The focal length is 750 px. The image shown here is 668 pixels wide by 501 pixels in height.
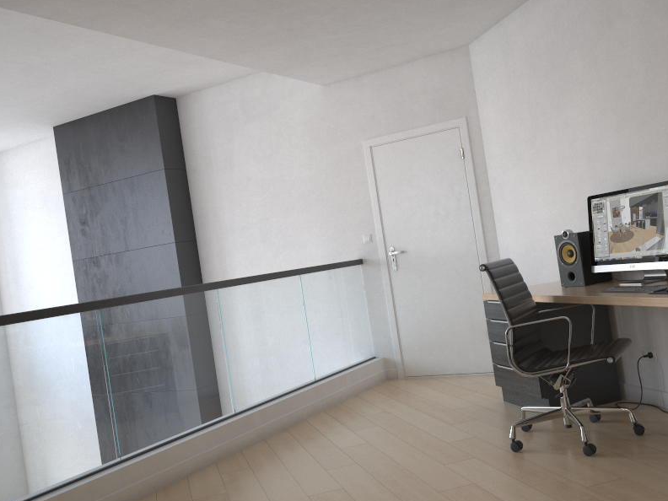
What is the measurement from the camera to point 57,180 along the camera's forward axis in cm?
867

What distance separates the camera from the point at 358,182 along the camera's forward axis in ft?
21.9

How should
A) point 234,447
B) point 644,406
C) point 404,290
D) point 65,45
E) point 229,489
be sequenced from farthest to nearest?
point 404,290
point 65,45
point 234,447
point 644,406
point 229,489

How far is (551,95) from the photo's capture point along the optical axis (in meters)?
5.02

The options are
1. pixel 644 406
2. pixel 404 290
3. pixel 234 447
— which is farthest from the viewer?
pixel 404 290

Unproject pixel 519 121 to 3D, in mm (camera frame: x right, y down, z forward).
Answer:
(1364, -949, 5460)

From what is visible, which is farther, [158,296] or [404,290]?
[404,290]

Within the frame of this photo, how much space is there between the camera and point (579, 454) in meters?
3.68

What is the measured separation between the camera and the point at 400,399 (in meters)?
5.70

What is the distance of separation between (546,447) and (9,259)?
7.40 meters

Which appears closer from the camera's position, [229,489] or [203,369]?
[229,489]

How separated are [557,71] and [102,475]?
3.70m

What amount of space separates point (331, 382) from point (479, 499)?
2694mm

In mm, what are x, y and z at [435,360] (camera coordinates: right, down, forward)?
(873, 946, 6411)

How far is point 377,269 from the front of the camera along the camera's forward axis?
6.64 meters

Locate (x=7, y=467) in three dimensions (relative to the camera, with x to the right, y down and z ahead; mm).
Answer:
(-1535, 1021, 3543)

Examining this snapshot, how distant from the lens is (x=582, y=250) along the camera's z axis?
450 centimetres

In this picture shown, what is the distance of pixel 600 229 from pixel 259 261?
3713 millimetres

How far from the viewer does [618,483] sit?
3.19m

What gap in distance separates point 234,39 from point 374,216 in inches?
85.6

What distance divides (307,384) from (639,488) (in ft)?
9.98

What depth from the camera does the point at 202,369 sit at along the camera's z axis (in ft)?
15.6

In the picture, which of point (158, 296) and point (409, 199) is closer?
point (158, 296)
